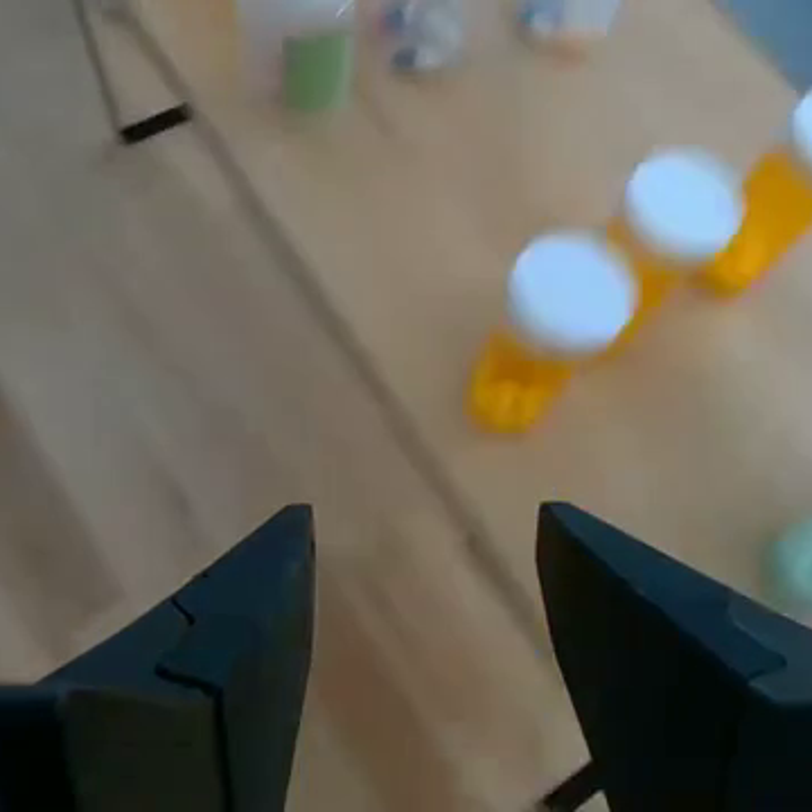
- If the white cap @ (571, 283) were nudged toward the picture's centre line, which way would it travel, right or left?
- Left.
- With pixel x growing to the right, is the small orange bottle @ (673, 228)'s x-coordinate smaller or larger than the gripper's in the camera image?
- Larger.
